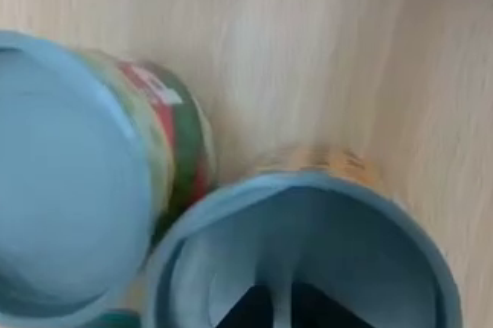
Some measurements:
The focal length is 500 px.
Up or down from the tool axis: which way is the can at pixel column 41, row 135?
Up.
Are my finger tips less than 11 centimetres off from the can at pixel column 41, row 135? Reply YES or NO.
YES.
